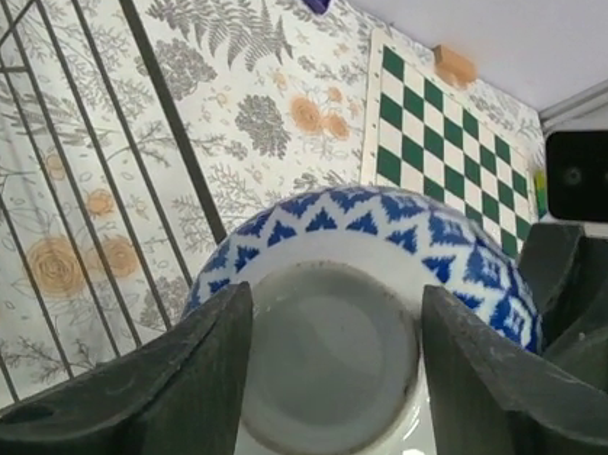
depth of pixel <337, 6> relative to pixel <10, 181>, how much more Pixel <337, 6> is farther by 29.7cm.
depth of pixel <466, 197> It's about 74.1cm away.
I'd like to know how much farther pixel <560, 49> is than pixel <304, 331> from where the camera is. Roughly 67.5cm.
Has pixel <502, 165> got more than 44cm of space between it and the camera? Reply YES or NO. YES
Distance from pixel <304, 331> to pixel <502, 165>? I'd say 74.0cm.
